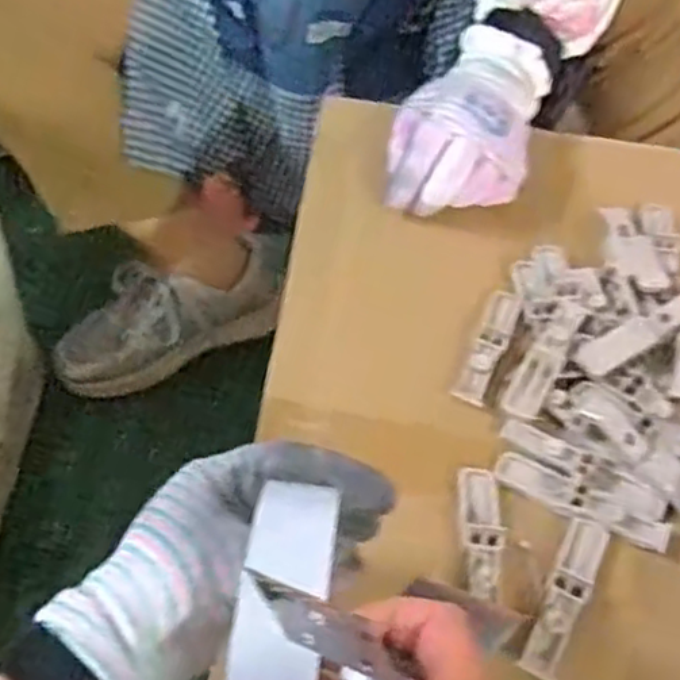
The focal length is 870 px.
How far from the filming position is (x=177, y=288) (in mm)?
904

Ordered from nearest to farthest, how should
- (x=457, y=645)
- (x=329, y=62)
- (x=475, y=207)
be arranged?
(x=457, y=645)
(x=475, y=207)
(x=329, y=62)

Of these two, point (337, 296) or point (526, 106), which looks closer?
point (337, 296)

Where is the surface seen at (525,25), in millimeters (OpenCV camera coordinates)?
(145, -247, 675)

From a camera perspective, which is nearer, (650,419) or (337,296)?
(650,419)

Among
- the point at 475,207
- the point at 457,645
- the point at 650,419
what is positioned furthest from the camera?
the point at 475,207

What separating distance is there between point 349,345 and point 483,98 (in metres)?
0.217

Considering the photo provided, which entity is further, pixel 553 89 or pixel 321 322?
pixel 553 89

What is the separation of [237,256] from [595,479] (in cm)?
53.2

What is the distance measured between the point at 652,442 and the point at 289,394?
0.722ft

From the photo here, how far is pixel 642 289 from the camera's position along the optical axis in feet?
1.955

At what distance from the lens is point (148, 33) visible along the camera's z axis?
794 millimetres

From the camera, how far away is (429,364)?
58.0 cm

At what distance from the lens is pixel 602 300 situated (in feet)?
1.942

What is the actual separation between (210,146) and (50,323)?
0.241 metres

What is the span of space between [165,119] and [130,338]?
0.225 meters

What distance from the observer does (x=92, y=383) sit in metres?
0.919

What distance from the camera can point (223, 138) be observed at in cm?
89.2

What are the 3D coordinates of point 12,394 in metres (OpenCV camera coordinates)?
(-0.316, 0.052, 0.847)

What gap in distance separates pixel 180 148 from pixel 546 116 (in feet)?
1.190

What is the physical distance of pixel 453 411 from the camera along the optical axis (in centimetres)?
56.7

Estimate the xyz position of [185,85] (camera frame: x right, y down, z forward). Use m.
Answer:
(-0.150, -0.248, 0.844)

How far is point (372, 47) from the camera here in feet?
2.788
